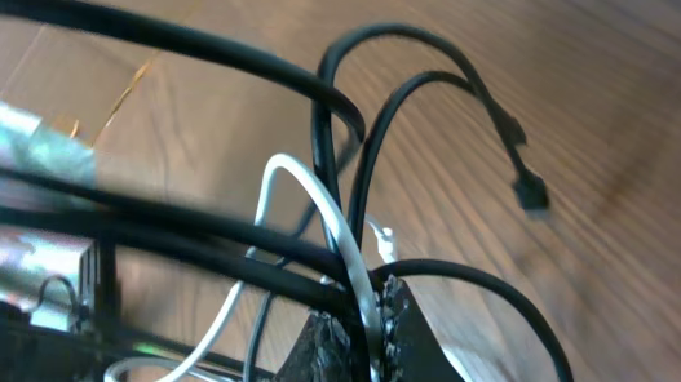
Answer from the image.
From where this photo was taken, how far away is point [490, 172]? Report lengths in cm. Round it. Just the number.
28
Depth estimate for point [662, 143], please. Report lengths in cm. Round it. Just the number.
22
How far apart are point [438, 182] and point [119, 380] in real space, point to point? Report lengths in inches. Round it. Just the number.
17
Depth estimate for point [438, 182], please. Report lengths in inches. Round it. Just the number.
12
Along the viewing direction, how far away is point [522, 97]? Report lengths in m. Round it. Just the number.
0.29
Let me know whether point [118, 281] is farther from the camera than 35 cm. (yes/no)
yes
